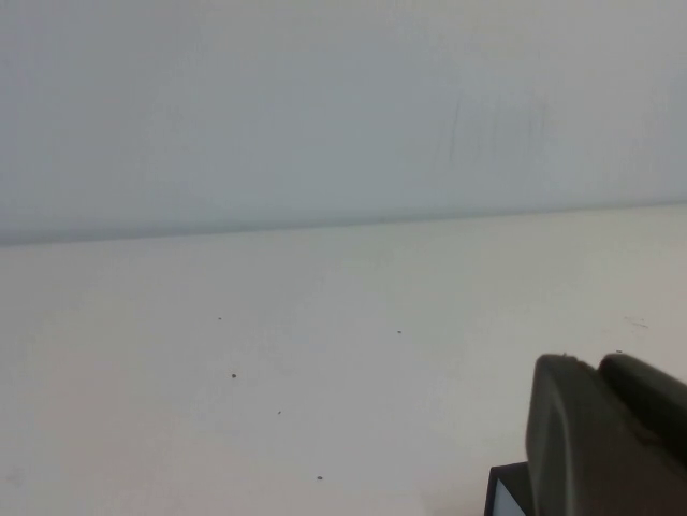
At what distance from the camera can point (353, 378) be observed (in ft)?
1.562

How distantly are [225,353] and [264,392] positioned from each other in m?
0.066

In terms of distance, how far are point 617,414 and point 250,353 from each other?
1.450ft

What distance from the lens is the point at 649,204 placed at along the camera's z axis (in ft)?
2.620

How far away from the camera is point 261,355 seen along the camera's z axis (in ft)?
1.672

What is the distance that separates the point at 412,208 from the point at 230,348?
309 mm

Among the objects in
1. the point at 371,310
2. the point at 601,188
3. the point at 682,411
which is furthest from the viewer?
the point at 601,188

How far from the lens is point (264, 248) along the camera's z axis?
0.708 metres

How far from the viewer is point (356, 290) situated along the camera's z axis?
609mm

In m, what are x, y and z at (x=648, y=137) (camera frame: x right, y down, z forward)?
(0.360, -0.151, 0.761)

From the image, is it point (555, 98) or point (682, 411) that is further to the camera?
point (555, 98)

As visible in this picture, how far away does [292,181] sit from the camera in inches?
27.32

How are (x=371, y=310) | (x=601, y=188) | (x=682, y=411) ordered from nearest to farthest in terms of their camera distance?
(x=682, y=411), (x=371, y=310), (x=601, y=188)

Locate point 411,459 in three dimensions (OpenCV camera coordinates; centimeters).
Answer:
(4.4, 11.7, 39.5)

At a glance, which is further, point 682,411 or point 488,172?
point 488,172

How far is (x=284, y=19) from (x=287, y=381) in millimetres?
345

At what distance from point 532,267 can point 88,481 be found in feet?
1.455

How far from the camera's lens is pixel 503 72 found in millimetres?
686

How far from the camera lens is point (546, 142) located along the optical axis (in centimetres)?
73.7

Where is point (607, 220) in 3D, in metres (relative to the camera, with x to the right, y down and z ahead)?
(0.310, -0.053, 0.756)

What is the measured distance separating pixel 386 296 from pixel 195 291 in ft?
0.595

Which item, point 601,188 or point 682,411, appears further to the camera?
point 601,188

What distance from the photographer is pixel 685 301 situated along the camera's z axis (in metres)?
0.564
